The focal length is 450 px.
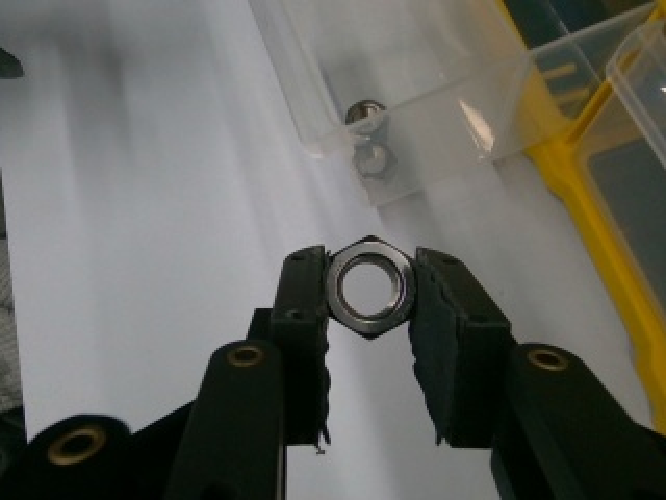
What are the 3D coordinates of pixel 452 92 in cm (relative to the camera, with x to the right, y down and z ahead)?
(3.9, -5.1, 14.8)

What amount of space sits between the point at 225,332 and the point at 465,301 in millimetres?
180

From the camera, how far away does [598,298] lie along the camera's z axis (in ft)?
0.730

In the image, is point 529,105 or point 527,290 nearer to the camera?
point 529,105

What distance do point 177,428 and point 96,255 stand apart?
0.228 metres

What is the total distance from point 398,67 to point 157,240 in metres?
0.176

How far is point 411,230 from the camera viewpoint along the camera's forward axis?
0.243m

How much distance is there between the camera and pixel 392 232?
244 mm

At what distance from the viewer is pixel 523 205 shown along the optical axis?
240 mm

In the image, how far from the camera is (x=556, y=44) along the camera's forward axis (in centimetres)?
14.2

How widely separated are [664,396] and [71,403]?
282 mm

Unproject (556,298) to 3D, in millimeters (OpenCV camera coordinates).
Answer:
(110, 24, 224)

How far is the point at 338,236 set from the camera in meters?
0.247

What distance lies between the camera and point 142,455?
0.203 feet

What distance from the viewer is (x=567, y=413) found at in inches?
2.32

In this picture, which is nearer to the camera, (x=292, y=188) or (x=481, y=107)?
(x=481, y=107)

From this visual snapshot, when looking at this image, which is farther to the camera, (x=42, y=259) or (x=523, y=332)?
(x=42, y=259)
